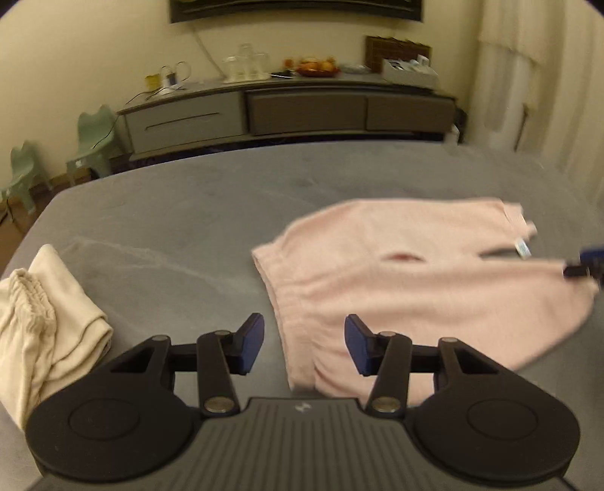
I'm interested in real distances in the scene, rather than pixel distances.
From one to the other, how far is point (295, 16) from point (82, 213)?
153.1 centimetres

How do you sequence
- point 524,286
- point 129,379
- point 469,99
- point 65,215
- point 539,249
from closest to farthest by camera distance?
1. point 129,379
2. point 524,286
3. point 539,249
4. point 65,215
5. point 469,99

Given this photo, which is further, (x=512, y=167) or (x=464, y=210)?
(x=512, y=167)

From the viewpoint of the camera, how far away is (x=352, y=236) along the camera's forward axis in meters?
0.290

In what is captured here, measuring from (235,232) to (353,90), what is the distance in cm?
123.4

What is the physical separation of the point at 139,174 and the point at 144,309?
0.332 metres

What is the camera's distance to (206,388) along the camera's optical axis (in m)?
0.068

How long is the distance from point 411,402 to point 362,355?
10.0cm

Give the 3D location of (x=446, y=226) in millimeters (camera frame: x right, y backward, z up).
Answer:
(173, -312, 40)

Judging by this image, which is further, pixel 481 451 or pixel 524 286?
pixel 524 286

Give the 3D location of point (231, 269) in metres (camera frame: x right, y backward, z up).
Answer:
(-0.074, -0.280, -0.011)

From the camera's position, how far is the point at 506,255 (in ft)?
0.955

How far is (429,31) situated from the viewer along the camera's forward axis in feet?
4.049

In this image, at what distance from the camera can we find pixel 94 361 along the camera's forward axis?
188mm

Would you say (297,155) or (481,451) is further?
(297,155)

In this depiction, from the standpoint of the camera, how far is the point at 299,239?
28.7 cm

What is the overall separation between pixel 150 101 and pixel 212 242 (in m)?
1.259

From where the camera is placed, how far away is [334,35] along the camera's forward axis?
49.45 inches

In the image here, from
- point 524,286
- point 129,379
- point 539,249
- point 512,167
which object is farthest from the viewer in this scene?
point 512,167

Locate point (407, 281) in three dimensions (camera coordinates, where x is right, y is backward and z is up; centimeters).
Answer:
(9.0, -23.5, -1.9)

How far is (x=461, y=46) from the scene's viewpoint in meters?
1.292

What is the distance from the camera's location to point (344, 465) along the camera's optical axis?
45 millimetres

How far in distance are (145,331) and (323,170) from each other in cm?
33.9
